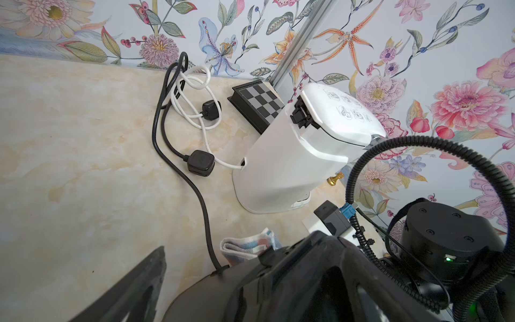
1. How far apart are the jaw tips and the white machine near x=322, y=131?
177 mm
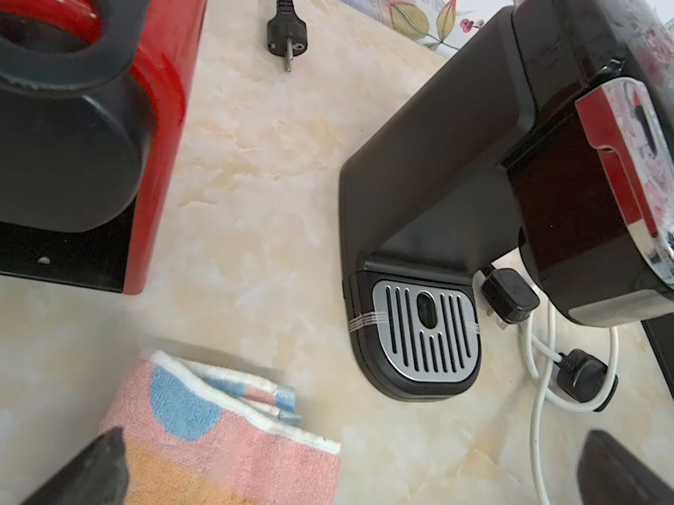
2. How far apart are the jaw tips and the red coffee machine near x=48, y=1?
125 mm
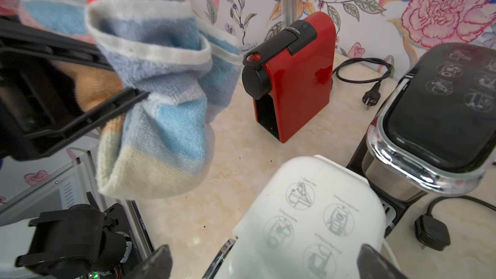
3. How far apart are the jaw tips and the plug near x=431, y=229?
351 mm
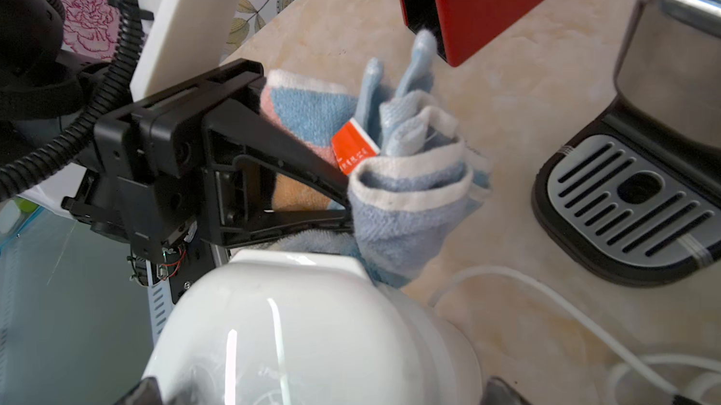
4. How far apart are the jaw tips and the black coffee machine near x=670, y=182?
299 mm
